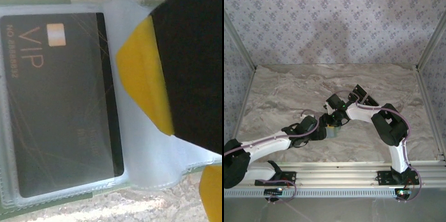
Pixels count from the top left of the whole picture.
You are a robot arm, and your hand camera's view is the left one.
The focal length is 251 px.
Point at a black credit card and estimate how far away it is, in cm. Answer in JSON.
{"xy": [60, 105], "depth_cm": 12.2}
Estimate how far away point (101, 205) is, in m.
0.14
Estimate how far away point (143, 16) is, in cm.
14.1
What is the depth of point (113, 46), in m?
0.13
